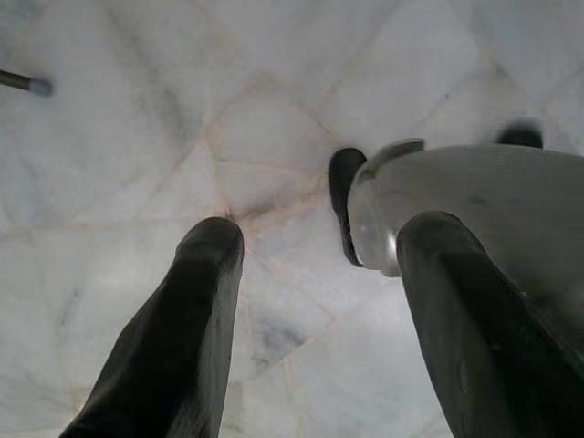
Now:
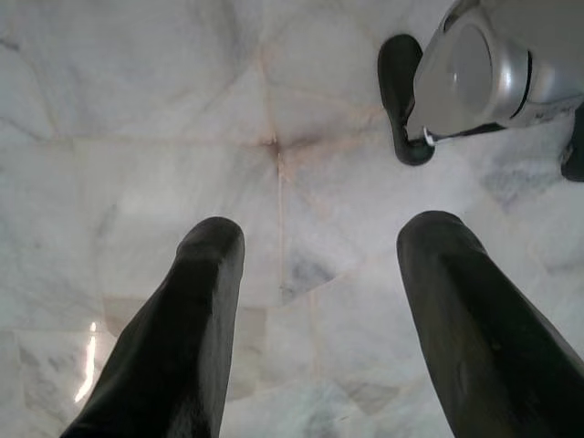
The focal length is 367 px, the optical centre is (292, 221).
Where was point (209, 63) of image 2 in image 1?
[157, 147]
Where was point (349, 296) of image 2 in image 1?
[323, 359]
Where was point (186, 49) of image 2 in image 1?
[135, 136]
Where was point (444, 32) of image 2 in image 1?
moved
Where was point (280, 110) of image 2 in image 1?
[230, 184]
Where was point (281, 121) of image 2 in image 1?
[232, 194]
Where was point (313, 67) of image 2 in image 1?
[257, 141]
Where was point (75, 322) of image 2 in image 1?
[41, 420]
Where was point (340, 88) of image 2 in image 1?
[285, 157]
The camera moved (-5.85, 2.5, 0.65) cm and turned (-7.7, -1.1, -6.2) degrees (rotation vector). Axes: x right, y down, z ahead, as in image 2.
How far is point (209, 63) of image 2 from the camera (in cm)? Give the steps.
In image 1: (157, 147)
Lens distortion: small
Without the rotation = (157, 147) rotated by (7.7, 1.1, 6.2) degrees = (172, 80)
Shift in x = 172 - 209 = -37 px
Pixels from centre = 172 - 292 = -120 px
Depth = (focal length * move right - pixels from centre * move ahead) / shift = (367 * (-5.85) - (-120) * 0.65) / (-37) = (-2146.95 - (-78)) / (-37) = -2068.95 / (-37) = 55.9 cm
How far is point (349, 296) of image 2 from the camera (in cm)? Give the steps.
In image 1: (323, 359)
Lens distortion: small
Without the rotation = (323, 359) rotated by (7.7, 1.1, 6.2) degrees = (317, 308)
Shift in x = 317 - 349 = -32 px
Pixels from centre = 317 - 292 = 25 px
Depth = (focal length * move right - pixels from centre * move ahead) / shift = (367 * (-5.85) - 25 * 0.65) / (-32) = (-2146.95 - 16.25) / (-32) = -2163.2 / (-32) = 67.6 cm
